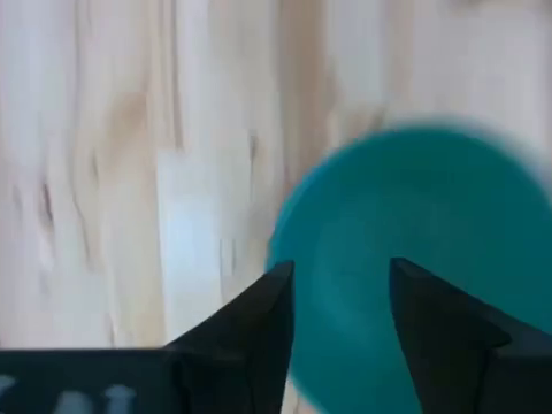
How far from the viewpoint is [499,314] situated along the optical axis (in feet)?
0.220

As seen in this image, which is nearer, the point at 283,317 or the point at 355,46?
the point at 283,317

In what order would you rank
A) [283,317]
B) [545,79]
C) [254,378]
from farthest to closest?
[545,79] > [283,317] > [254,378]

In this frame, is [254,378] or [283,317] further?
[283,317]

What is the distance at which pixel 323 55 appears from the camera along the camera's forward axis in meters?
0.285

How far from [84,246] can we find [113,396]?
11.05 inches

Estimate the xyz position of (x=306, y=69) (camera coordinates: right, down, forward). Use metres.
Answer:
(0.024, -0.105, 0.285)

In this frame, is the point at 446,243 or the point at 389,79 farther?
the point at 389,79

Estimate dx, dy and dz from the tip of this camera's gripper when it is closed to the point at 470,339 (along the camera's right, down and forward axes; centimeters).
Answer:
(1.4, 0.2, -4.8)

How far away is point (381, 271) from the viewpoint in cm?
22.5

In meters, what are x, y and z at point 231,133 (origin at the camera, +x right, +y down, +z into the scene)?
(-0.033, -0.055, 0.286)

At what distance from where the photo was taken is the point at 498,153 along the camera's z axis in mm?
185

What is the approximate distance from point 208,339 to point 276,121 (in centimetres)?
24.1

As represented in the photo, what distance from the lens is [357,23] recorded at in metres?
0.285

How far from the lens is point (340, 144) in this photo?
0.286 metres

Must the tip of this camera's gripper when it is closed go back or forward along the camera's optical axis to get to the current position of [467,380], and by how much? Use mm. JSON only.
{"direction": "back", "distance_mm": 47}

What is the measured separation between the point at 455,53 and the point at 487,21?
0.037 meters

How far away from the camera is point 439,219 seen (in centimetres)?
21.4

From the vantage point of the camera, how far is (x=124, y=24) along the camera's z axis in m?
0.285

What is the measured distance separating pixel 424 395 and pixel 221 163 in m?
0.233

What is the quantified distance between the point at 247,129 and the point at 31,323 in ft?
0.709

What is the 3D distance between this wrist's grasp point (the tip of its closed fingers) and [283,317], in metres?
0.033

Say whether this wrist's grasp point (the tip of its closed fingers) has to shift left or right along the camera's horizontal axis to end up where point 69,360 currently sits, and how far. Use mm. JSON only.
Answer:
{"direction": "left", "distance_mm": 38}

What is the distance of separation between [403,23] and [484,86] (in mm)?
82

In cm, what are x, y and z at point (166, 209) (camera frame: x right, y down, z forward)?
(-8.2, 0.2, 28.7)

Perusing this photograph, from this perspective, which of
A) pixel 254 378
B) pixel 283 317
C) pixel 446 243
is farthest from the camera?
pixel 446 243

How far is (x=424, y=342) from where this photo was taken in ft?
0.256
